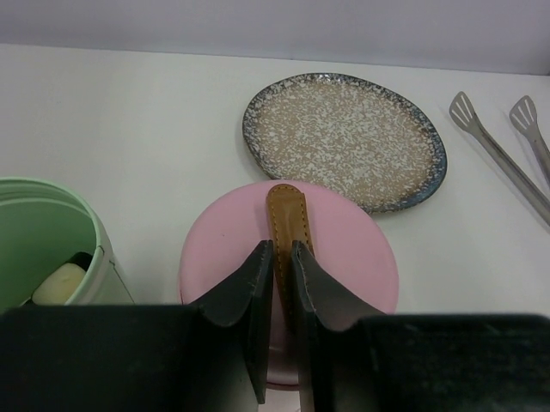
Looking at this photo, is pixel <489, 41> farther from the camera than pixel <58, 269>? Return JSON.
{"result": true}

For pixel <430, 81> and pixel <423, 117>, which is farther from the camera? Return JSON.
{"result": "pixel <430, 81>"}

Estimate depth: pixel <454, 209>. I need it in cm. No need to be exact. Return JSON.
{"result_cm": 41}

I'd like the distance from the camera to pixel <21, 62>. I need it in cm. No need to be exact. Return JSON.
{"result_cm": 49}

Looking at this photo, what's the depth of pixel <360, 84>? I need it in cm. No need to be exact. Return JSON.
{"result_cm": 53}

Tell me the distance between pixel <454, 209> and pixel <423, 117>. I need it in cm. No need to be exact. Return JSON.
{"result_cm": 16}

